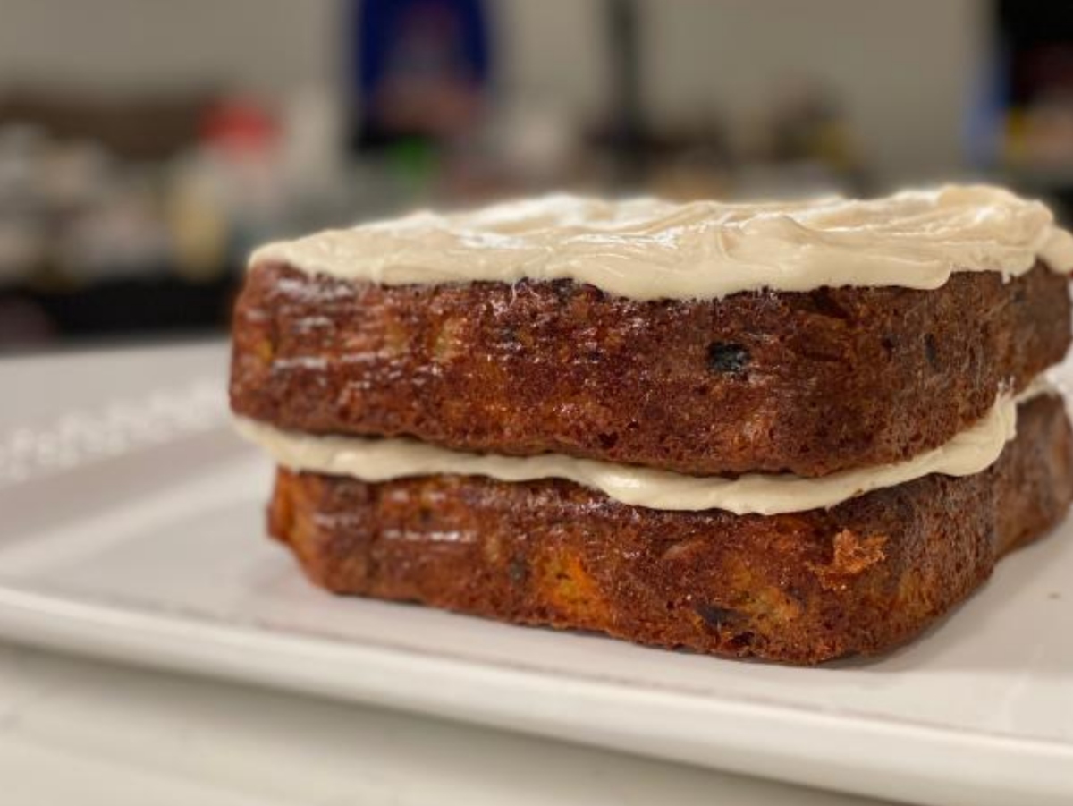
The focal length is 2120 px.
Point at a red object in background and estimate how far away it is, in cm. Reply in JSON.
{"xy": [240, 127], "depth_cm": 402.2}
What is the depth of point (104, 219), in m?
3.652
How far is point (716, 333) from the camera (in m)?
1.481
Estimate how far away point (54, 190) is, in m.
3.722
